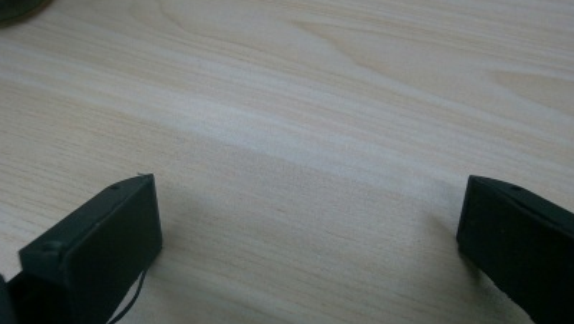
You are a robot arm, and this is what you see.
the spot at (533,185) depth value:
11 cm
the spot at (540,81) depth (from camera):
13 cm
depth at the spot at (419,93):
13 cm
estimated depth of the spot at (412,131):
12 cm
